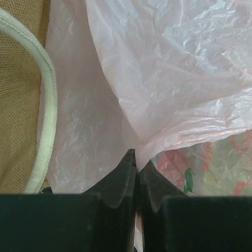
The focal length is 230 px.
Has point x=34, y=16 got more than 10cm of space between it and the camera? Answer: Yes
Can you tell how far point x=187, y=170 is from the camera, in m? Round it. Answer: 0.32m
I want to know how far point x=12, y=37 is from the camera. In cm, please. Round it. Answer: 16cm
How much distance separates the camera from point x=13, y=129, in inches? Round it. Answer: 10in
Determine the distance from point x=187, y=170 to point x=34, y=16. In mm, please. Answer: 266mm
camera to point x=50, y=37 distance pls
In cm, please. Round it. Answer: 28cm
